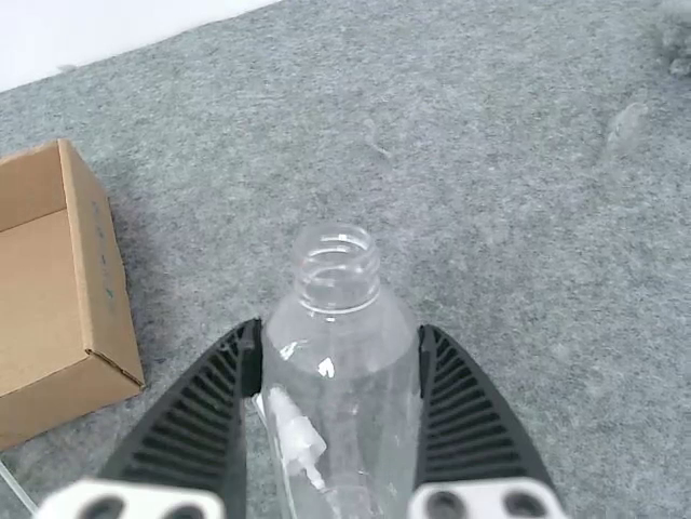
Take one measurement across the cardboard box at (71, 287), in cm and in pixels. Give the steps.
Physical size ≈ 17.5 cm
Edge pixels: (71, 146), (71, 418)
Size in pixels = 418 - 146 = 272 px
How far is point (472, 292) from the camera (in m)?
0.316
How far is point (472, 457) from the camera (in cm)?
8.8
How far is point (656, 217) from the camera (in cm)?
34.4
